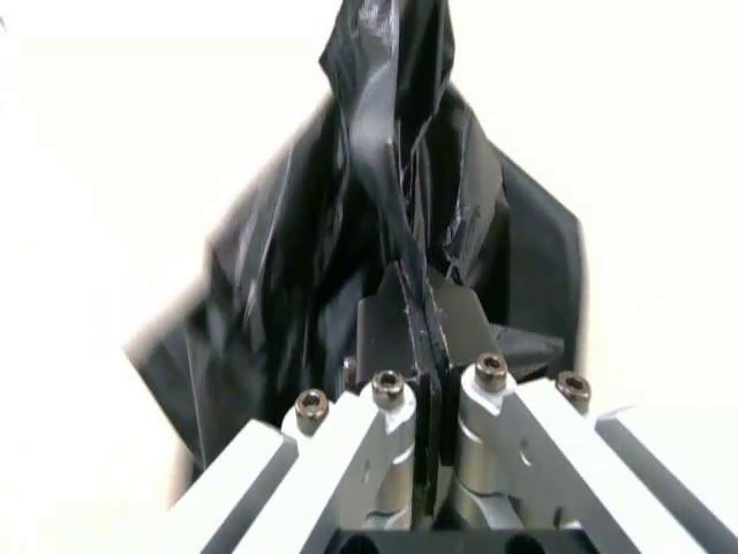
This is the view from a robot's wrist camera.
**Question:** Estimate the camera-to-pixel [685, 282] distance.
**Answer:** 250 mm

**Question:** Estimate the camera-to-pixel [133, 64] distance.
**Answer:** 429 mm

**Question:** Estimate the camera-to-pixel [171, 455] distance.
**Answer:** 376 mm

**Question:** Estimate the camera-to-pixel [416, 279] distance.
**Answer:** 123 mm

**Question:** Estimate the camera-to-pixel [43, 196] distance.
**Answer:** 466 mm

